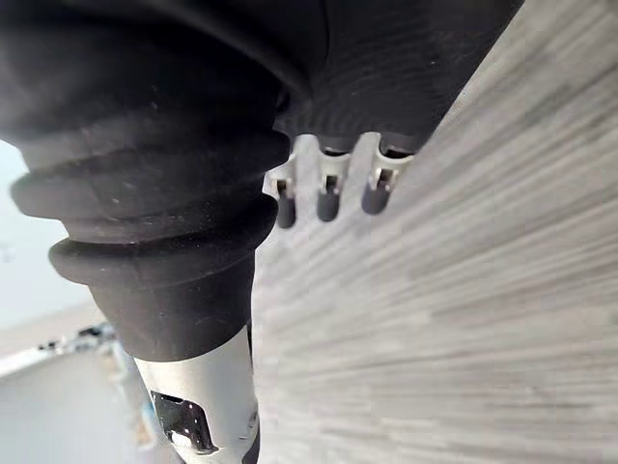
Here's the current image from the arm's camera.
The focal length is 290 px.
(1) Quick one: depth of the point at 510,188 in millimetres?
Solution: 535
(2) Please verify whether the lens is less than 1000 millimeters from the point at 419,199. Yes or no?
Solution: Yes.
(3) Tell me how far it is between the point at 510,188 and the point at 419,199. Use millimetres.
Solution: 174
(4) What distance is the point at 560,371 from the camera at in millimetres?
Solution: 565
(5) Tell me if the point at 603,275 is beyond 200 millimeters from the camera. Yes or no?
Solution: Yes.
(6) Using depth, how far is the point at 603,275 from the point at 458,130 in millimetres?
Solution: 346
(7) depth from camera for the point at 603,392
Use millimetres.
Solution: 519
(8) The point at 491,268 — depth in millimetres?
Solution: 602
